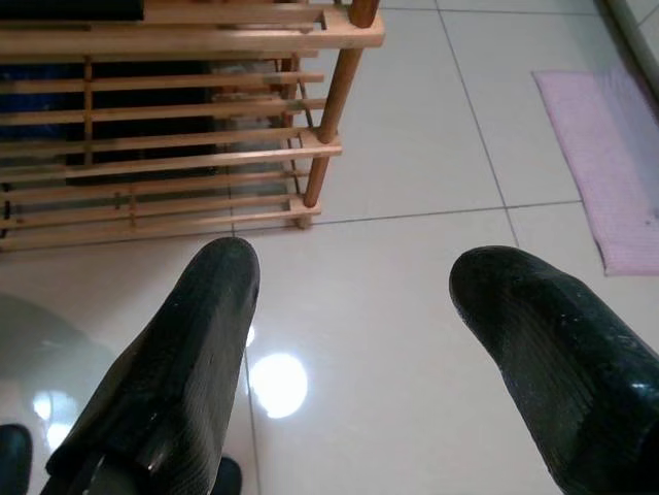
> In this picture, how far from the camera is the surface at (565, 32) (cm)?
About 99 cm
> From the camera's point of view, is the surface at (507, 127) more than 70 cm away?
Yes
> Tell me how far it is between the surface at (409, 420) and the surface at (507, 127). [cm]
About 61 cm
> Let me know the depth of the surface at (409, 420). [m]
About 0.64 m
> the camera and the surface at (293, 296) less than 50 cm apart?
No
